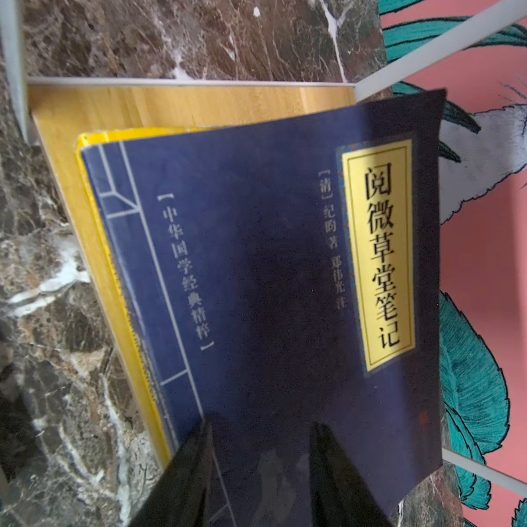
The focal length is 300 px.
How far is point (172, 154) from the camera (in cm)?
8.8
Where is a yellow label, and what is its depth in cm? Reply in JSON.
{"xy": [377, 167], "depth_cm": 11.7}
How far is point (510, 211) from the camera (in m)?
0.288
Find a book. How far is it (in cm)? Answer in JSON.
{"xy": [272, 225], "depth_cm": 10.6}
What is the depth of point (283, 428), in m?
0.113
